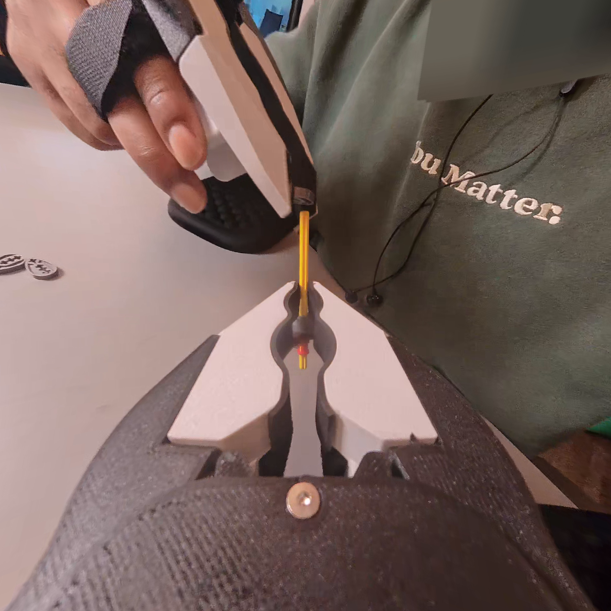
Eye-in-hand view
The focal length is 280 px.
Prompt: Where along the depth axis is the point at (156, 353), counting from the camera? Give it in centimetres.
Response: 19.2 cm

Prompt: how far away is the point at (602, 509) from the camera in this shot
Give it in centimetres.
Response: 23.3 cm

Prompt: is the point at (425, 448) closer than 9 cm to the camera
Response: yes

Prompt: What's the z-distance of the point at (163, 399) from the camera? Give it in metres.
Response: 0.072 m

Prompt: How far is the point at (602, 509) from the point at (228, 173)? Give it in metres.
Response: 0.395 m

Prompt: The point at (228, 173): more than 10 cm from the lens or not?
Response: yes

